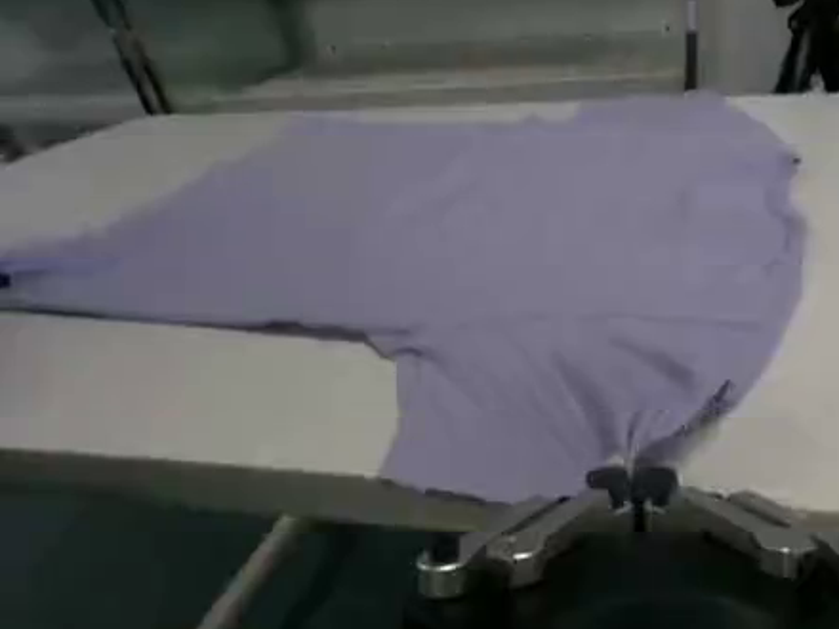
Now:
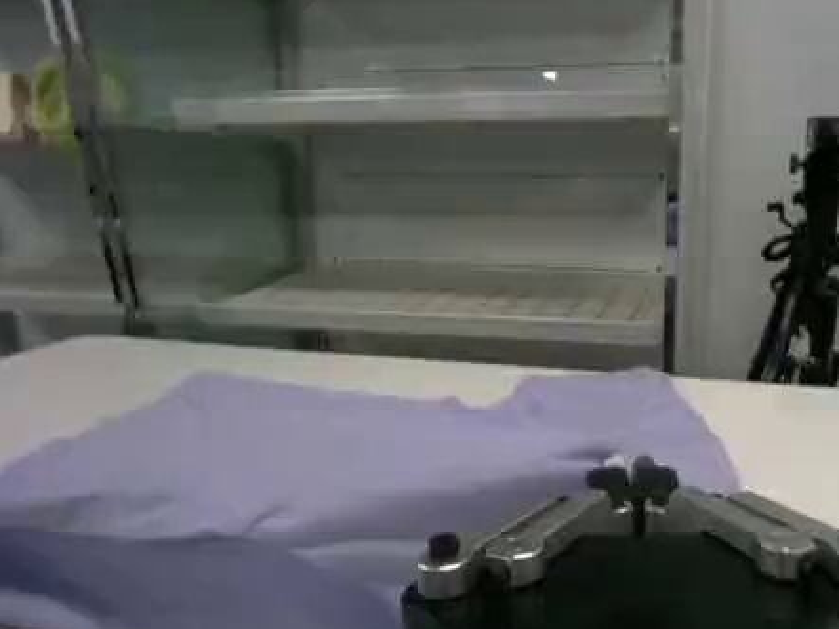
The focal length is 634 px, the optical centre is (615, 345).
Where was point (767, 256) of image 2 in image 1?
[779, 1]
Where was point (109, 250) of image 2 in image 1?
[120, 42]
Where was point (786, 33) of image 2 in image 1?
out of view
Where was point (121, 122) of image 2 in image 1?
out of view
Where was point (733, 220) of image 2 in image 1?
out of view
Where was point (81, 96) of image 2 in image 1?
out of view
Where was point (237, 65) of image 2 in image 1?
out of view
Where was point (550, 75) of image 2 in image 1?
out of view
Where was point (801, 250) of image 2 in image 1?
out of view
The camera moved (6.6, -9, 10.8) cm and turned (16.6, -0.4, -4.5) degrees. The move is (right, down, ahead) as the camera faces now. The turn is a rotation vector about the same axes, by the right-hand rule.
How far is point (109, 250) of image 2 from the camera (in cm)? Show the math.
Same point in image 1: (120, 42)
Lens distortion: small
Corrected for the turn = (120, 42) rotated by (-16.6, 0.4, 4.5) degrees = (189, 213)
Disparity in x = 189 - 109 = 80 px
Pixels from centre = 189 - 615 = -426 px
Depth = (focal length · move right - pixels from centre · move ahead) / disparity = (634 · 6.6 - (-426) · 10.8) / 80 = (4184.4 - (-4600.8)) / 80 = 8785.2 / 80 = 109.8 cm
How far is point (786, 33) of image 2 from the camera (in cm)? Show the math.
Same point in image 1: out of view, so can't triangulate
Depth ≈ 135.5 cm
